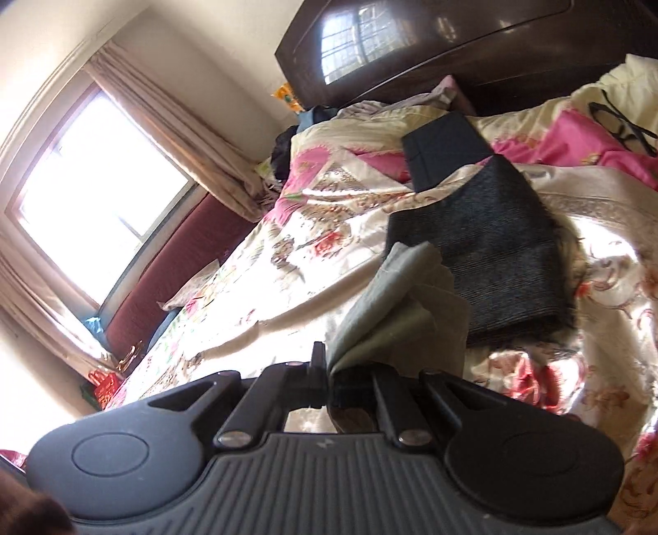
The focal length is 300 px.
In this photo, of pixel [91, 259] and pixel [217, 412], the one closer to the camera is pixel [217, 412].
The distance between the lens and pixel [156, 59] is 1.755 metres.
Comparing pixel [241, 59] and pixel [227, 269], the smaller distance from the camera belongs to pixel [227, 269].
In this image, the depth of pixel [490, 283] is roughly 0.268 metres.
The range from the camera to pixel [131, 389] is 1.160 metres.
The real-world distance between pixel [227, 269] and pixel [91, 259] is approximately 1.864 metres.
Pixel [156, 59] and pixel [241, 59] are 0.861 metres apart.
